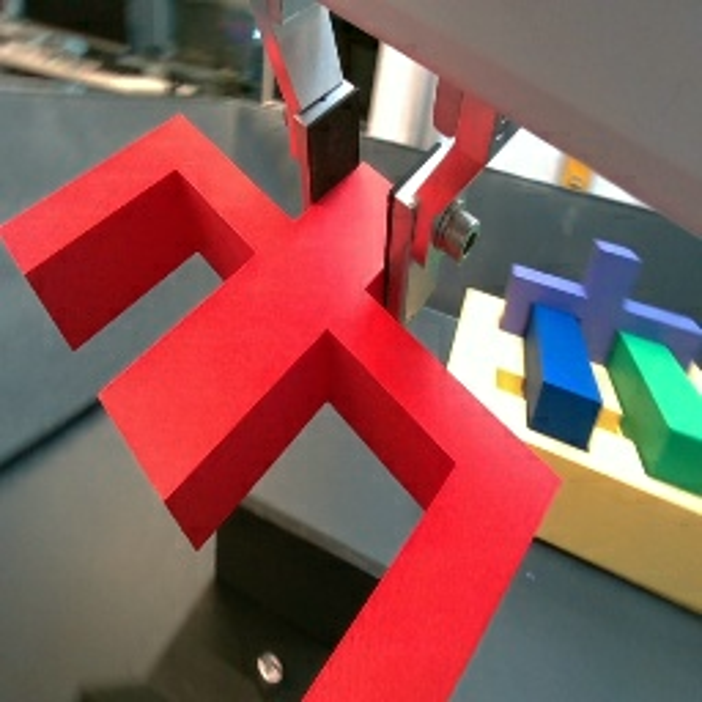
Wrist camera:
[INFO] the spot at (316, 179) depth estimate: 14 cm
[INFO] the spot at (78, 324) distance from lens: 15 cm
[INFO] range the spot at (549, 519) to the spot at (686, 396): 12 cm
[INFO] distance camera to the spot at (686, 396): 29 cm
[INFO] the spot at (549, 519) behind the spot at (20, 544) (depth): 6 cm
